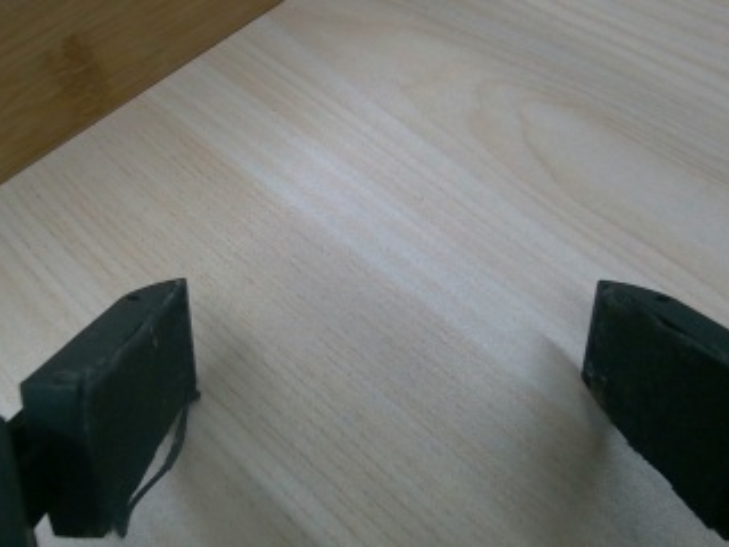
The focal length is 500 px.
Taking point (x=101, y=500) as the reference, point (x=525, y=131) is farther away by 10 centimetres.
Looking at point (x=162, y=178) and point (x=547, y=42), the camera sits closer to point (x=162, y=178).
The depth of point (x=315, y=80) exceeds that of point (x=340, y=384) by 5 centimetres.
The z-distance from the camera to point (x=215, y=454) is 11 centimetres.
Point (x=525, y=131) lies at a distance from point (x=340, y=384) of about 10 centimetres.
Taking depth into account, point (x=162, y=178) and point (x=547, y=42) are 14 centimetres apart.
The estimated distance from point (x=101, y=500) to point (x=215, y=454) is 5 centimetres.
